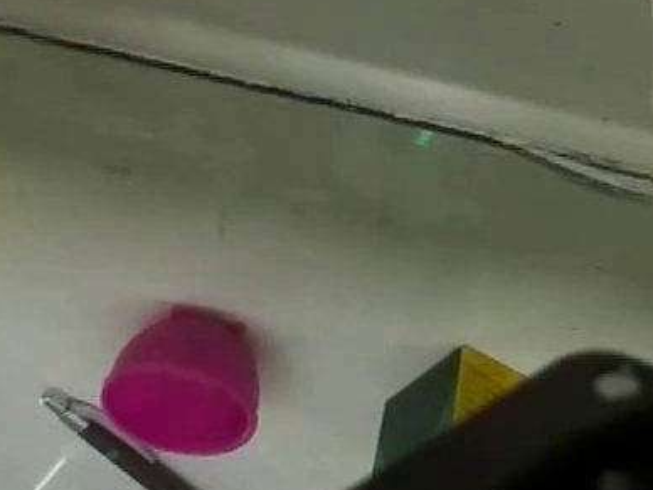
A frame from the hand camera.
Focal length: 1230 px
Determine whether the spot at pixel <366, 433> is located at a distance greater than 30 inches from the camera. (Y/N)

N

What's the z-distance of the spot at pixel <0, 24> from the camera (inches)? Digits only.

16

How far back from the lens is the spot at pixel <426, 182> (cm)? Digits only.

43

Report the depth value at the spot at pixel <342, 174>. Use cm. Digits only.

43

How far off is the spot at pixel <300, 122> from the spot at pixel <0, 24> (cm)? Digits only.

10

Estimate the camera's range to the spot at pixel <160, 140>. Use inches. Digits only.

17

